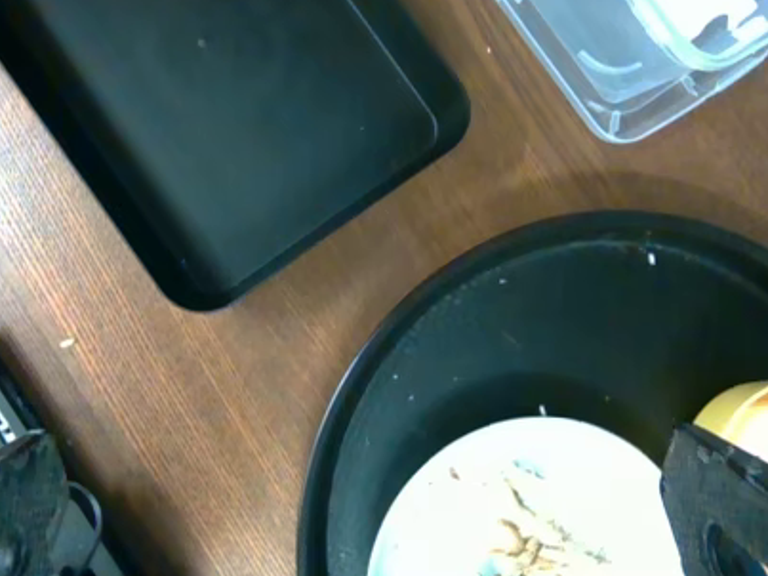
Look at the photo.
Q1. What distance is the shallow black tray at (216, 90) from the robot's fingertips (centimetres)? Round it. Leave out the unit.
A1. 30

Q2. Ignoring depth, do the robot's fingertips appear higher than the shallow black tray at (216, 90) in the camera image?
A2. no

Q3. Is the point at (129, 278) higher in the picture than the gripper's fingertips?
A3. yes

